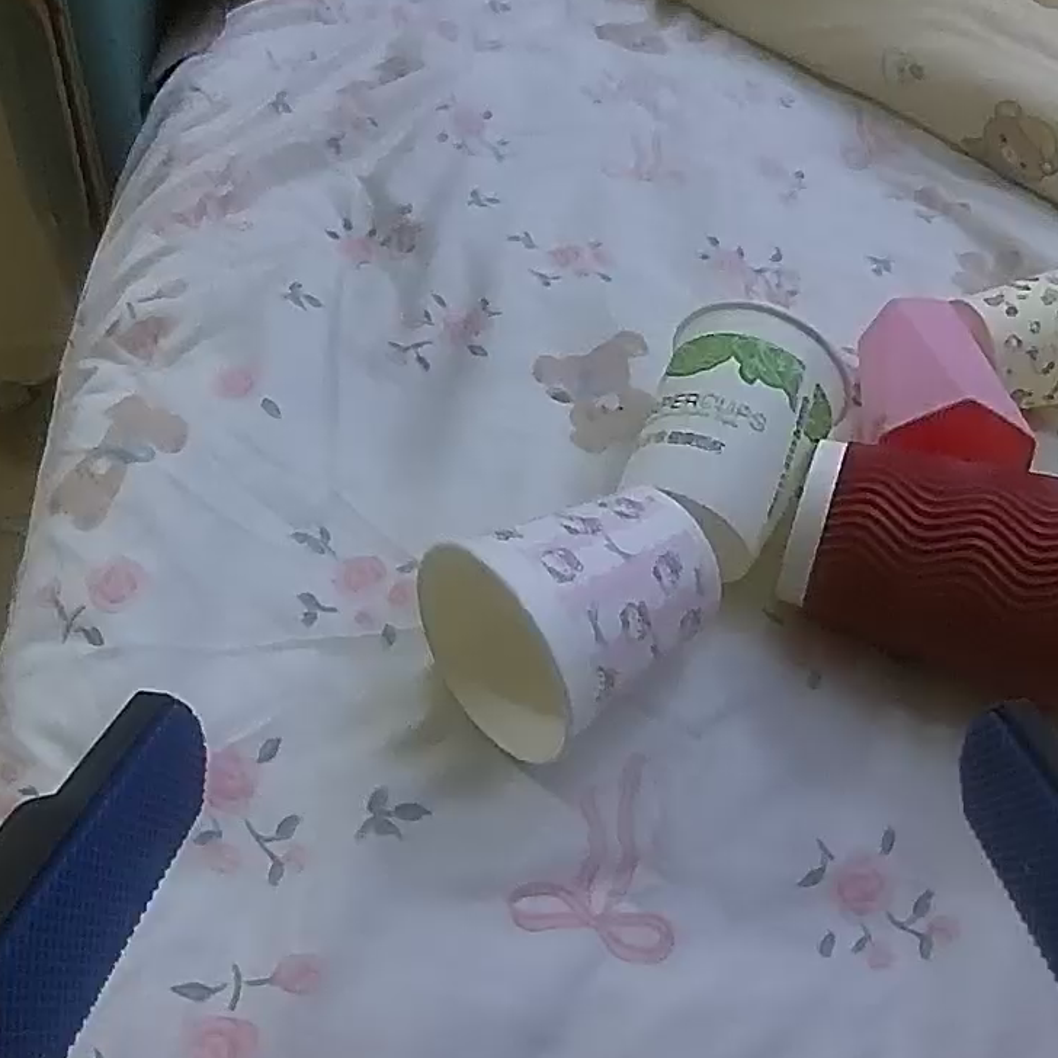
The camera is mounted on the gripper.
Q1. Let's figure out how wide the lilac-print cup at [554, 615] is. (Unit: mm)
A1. 56 mm

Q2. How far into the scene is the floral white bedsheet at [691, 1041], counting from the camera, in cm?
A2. 20.5 cm

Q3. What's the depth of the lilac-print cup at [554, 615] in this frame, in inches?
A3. 8.9 in

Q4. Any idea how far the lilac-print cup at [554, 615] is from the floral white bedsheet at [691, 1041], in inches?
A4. 5.0 in

